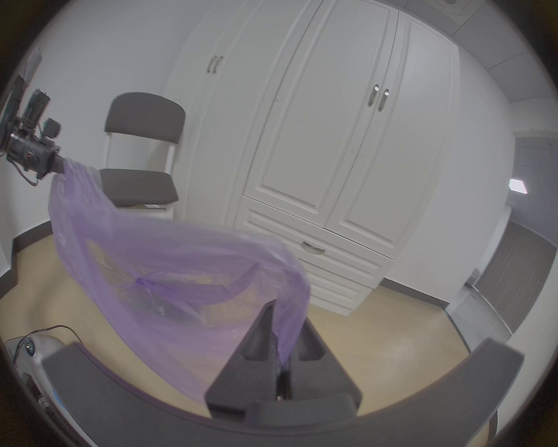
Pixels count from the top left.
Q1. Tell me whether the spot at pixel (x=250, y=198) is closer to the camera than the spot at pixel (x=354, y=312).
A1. yes

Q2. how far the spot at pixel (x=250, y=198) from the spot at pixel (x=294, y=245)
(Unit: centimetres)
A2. 29.9 cm

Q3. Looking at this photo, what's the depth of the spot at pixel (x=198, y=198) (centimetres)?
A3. 75.2 cm

